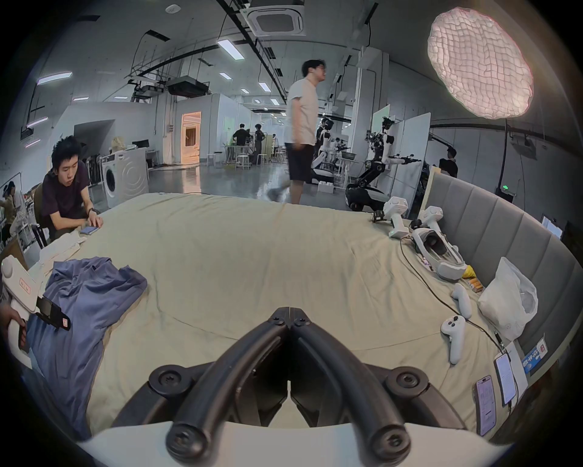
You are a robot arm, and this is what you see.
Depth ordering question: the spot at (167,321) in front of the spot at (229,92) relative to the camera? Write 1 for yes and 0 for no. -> 1
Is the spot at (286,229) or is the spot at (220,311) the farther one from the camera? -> The spot at (286,229).
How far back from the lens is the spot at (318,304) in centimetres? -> About 35.6 cm.
